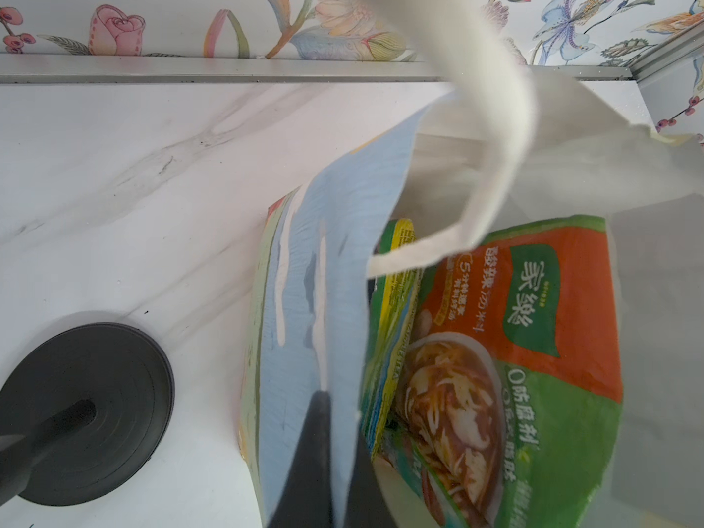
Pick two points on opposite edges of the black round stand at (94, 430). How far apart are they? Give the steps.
Physical span ≈ 11.2 cm
Edge pixels: (48, 340), (122, 483)
Span in pixels = √((122 − 48)² + (483 − 340)²) = 161 px
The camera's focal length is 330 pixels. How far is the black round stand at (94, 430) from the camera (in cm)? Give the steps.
Depth = focal length × physical span ÷ span in pixels = 330 × 11.2 ÷ 161 = 23.0 cm
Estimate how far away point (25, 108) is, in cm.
29.0
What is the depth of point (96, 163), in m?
0.298
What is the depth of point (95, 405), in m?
0.245
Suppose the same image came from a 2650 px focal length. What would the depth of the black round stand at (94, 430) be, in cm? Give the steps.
Depth = focal length × physical span ÷ span in pixels = 2650 × 11.2 ÷ 161 = 184.3 cm
